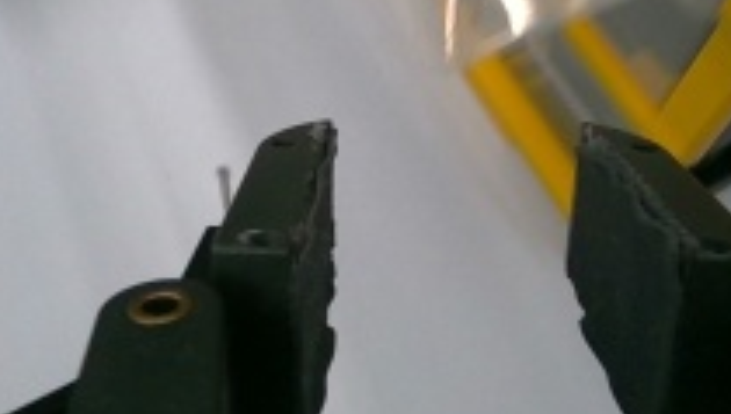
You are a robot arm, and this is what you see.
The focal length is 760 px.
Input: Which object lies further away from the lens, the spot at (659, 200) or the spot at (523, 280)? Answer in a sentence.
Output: From the camera's viewpoint, the farther of the spot at (659, 200) and the spot at (523, 280) is the spot at (523, 280).
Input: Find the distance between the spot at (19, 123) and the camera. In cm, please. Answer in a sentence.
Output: The distance from the camera to the spot at (19, 123) is 41.7 cm.
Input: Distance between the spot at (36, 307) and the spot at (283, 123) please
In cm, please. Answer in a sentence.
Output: The 3D distance between the spot at (36, 307) and the spot at (283, 123) comes to 15.3 cm.
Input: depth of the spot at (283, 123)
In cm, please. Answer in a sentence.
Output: Along the camera's viewing axis, the spot at (283, 123) is 40.6 cm out.
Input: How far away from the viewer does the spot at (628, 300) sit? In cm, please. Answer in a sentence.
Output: The spot at (628, 300) lies at roughly 8.6 cm from the camera.
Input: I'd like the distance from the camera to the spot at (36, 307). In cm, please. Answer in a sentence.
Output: From the look of it, the spot at (36, 307) is 38.0 cm from the camera.
